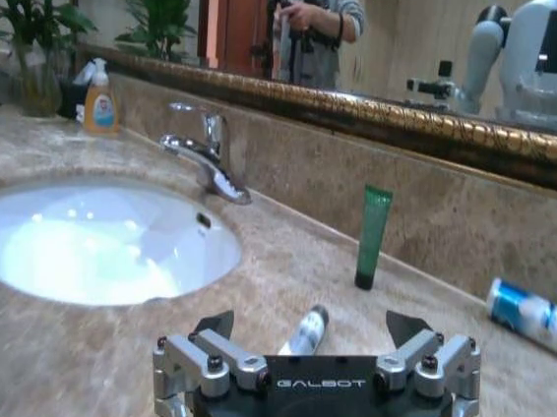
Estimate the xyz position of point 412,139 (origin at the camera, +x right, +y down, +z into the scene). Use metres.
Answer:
(0.200, -0.078, 0.469)

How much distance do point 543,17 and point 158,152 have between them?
3.874 feet

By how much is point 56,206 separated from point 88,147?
0.290m

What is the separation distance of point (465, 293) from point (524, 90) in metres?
0.836

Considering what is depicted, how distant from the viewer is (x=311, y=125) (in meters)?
0.599

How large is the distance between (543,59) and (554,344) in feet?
2.988

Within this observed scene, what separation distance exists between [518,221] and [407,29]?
8.810ft

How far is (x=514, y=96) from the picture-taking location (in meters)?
1.011

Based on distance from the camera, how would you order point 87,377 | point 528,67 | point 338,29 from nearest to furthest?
1. point 87,377
2. point 528,67
3. point 338,29

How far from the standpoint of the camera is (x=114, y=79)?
1100mm

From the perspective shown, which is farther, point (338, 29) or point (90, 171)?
point (338, 29)

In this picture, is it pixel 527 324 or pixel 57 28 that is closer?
pixel 527 324

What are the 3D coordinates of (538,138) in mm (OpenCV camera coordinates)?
(308, -63, 363)

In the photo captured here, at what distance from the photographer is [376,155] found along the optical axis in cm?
51.1

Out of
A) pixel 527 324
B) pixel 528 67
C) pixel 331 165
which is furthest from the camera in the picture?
pixel 528 67

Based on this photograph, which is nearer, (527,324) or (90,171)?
(527,324)

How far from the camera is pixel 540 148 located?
36.1 cm

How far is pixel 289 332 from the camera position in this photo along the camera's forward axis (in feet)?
1.043

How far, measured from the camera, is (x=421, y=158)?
46.6cm

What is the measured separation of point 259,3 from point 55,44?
58.57 inches

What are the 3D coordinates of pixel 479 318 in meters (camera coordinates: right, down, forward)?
(0.252, 0.103, 0.387)

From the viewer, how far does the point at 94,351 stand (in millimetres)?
269

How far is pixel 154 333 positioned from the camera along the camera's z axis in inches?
11.62
